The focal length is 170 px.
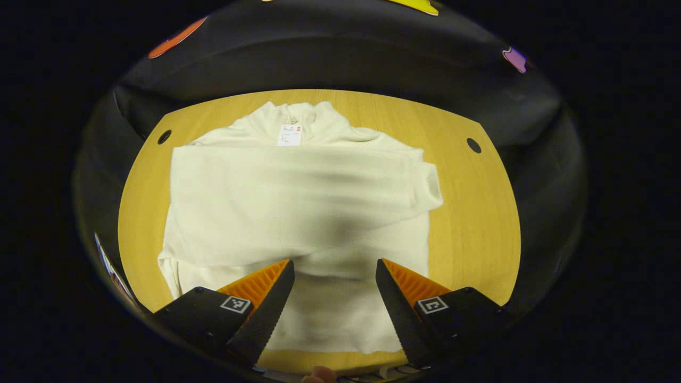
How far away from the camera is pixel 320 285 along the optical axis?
0.574 feet

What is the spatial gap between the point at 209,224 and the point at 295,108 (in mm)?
275

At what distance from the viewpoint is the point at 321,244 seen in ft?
0.640

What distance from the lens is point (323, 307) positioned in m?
0.163

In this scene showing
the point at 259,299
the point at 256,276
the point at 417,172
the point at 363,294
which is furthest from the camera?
the point at 417,172

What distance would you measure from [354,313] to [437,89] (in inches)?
20.21

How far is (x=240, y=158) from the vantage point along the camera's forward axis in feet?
0.755

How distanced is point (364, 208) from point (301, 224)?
82 millimetres

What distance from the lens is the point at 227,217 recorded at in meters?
0.194

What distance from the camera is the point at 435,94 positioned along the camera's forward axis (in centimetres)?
29.8

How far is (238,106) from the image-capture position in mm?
299

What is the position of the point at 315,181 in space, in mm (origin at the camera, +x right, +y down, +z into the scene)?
(-31, -20, 225)

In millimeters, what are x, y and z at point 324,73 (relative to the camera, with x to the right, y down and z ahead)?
(-30, -283, 267)

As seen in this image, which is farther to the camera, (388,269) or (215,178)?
(215,178)

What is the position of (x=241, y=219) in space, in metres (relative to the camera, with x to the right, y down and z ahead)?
(-0.129, 0.038, 0.196)

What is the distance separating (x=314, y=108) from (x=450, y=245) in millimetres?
362

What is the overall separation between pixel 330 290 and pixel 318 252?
5.6 centimetres

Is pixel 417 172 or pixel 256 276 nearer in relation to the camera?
pixel 256 276

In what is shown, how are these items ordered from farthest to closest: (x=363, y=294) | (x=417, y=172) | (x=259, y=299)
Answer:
(x=417, y=172) > (x=363, y=294) > (x=259, y=299)

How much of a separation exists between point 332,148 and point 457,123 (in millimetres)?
357

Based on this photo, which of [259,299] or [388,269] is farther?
[388,269]

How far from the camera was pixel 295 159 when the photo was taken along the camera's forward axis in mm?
235

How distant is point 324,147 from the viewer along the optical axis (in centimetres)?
25.0
